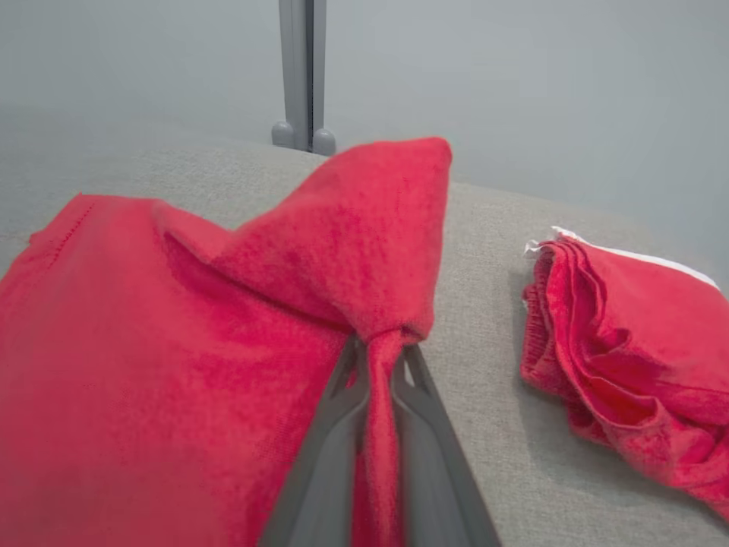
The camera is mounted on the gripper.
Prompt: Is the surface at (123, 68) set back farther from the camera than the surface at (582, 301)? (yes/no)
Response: Yes

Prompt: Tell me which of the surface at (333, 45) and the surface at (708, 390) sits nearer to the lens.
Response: The closer one is the surface at (708, 390).

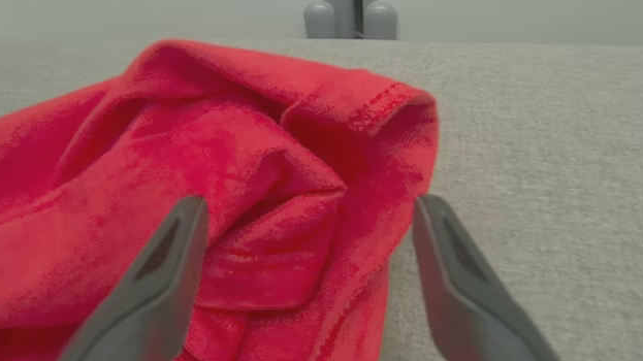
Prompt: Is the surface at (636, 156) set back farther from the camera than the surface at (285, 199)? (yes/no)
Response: Yes

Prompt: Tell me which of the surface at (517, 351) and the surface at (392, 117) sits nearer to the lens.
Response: The closer one is the surface at (517, 351).

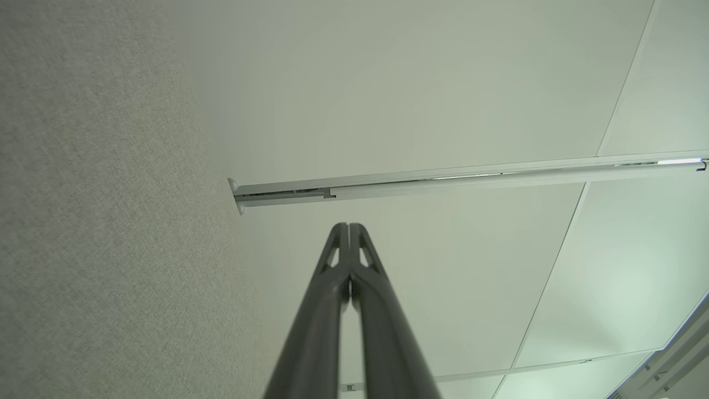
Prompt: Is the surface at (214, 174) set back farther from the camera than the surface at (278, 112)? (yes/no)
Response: No

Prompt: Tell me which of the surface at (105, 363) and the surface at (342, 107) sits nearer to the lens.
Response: The closer one is the surface at (105, 363).

